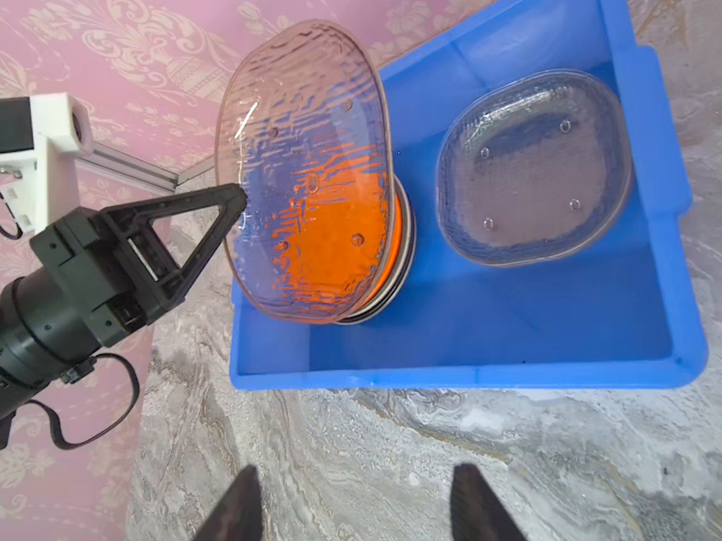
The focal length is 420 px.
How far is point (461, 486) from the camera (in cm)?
8.5
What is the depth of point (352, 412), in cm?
42.4
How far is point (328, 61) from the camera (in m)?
0.233
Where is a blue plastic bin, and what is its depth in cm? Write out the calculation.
Location: (591, 318)
Edges: (467, 19), (468, 387)
Size in the image = sqrt((468 - 467)^2 + (387 - 19)^2) = 368 px
Physical size: about 24.0 cm
Depth = focal length * physical size / size in the image = 420 * 24.0 / 368 = 27.4 cm
